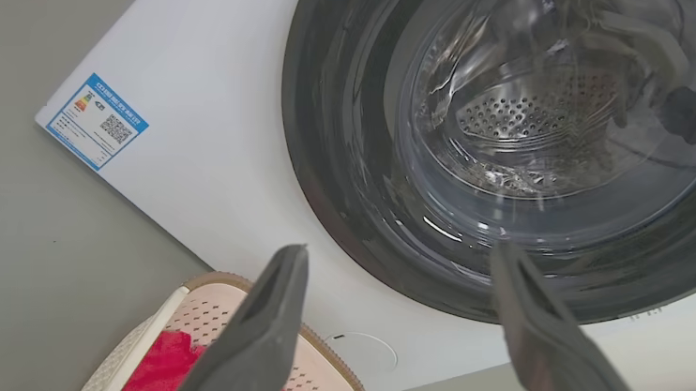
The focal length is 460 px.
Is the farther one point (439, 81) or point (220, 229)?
point (220, 229)

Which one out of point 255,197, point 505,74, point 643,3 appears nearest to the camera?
point 643,3

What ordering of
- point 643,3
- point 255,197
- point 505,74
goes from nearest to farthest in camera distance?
point 643,3 < point 505,74 < point 255,197

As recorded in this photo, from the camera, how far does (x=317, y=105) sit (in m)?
0.396

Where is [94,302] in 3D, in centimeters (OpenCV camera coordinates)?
(-25.7, 10.9, 49.1)

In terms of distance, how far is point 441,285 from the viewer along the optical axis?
0.491 metres

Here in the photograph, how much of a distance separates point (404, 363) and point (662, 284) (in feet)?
1.143

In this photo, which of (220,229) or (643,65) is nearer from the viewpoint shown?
(643,65)

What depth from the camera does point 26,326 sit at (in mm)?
441

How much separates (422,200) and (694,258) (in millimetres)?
277

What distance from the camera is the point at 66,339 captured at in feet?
1.505

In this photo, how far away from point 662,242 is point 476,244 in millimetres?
186

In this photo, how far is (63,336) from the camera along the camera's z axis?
1.502ft

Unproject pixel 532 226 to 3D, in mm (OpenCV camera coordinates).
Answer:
(199, 34, 474)

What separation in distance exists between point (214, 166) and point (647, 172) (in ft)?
1.448

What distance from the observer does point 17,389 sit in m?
0.415

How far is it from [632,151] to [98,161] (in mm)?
555

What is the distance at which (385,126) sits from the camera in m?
0.416

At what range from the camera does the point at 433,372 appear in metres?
0.636

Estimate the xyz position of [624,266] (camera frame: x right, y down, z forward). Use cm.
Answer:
(28.6, 7.5, 44.1)

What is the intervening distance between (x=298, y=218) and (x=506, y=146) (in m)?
0.234

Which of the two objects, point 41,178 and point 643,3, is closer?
point 643,3

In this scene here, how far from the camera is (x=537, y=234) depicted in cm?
47.1
